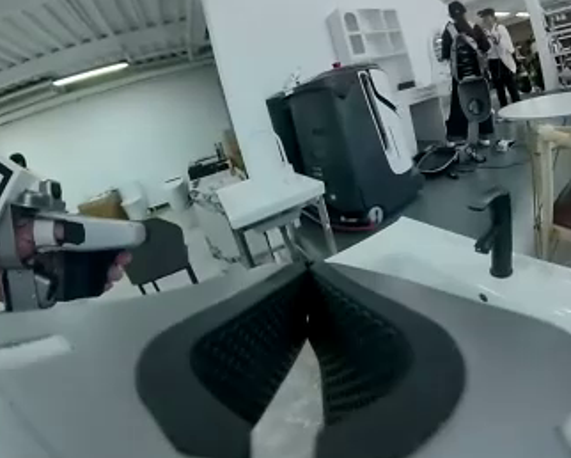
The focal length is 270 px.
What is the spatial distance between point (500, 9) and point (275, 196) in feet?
22.337

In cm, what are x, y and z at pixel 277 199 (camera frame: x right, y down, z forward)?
(-4.0, -13.7, 130.3)

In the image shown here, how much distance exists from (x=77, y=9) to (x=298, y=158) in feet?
9.927

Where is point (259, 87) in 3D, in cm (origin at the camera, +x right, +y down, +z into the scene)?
(-21.6, -105.0, 184.4)

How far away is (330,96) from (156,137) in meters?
4.331

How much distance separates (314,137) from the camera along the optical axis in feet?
5.702

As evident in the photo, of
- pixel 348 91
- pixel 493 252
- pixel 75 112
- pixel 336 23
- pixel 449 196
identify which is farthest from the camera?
pixel 75 112

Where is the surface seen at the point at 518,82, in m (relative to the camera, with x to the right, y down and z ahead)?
(3.269, -1.770, 2.545)

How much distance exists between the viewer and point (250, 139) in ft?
6.417

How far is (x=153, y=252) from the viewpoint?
1.702 metres

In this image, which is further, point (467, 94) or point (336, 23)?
point (336, 23)

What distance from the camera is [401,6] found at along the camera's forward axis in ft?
8.892

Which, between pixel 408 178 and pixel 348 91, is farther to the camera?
pixel 408 178

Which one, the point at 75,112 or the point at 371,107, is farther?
the point at 75,112

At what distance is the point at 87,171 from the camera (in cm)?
447.2

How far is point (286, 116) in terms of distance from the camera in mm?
2027

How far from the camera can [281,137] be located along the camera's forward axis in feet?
7.231

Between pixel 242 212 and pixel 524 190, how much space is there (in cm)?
180.3

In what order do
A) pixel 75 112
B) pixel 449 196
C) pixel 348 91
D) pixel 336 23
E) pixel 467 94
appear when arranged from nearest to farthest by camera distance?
pixel 348 91
pixel 449 196
pixel 467 94
pixel 336 23
pixel 75 112

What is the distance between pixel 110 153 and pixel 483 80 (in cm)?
585.4

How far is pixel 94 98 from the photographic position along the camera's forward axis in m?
4.049

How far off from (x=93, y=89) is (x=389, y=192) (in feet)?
16.999

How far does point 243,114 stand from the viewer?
6.199 ft
